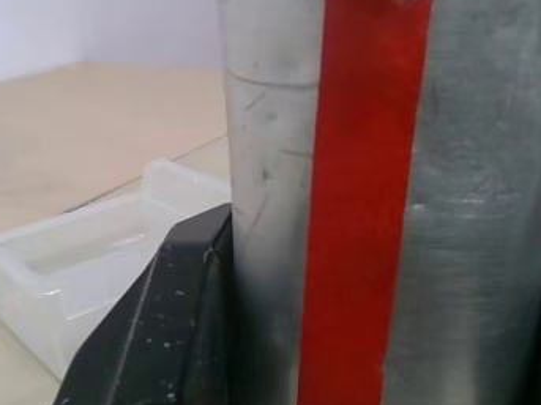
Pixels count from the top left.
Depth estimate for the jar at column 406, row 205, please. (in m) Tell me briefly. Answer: Estimated at 0.059 m.
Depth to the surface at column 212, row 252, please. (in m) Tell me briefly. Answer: It's roughly 0.077 m from the lens.
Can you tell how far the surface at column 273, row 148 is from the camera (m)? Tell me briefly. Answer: The depth is 0.065 m.
